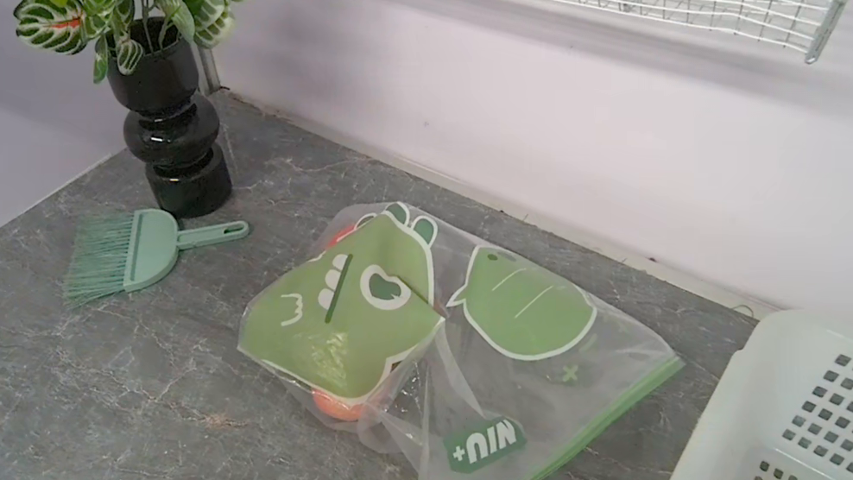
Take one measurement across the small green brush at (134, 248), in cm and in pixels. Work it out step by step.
Actual span ≈ 19.5 cm
Edges: (70, 264), (245, 222)
Span in pixels = √((245 - 70)² + (264 - 222)²) = 180 px
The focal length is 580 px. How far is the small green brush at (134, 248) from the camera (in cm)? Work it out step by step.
Distance from the camera = focal length · actual span / span in pixels = 580 · 19.5 / 180 = 62.8 cm
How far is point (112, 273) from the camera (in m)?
0.624
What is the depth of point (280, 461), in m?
0.473
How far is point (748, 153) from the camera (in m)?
0.480
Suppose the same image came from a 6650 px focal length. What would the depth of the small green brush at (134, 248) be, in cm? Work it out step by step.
Distance from the camera = focal length · actual span / span in pixels = 6650 · 19.5 / 180 = 720.4 cm
